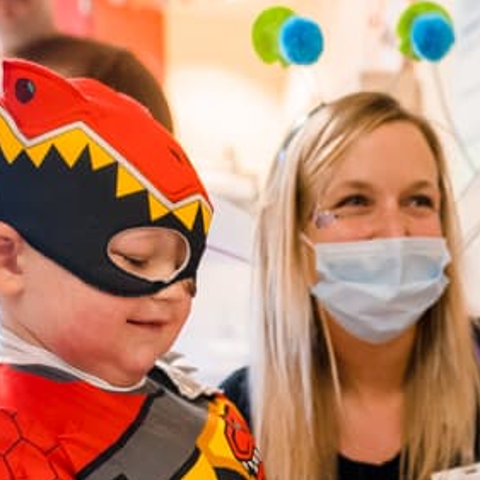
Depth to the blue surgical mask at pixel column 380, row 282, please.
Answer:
109.5 cm from the camera.
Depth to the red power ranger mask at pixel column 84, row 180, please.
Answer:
79.1 cm from the camera.
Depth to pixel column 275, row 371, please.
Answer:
112.5 cm from the camera.
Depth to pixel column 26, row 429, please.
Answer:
78.2 cm from the camera.
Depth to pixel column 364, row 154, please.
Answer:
110.2 cm from the camera.
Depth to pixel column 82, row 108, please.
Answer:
80.0 cm from the camera.
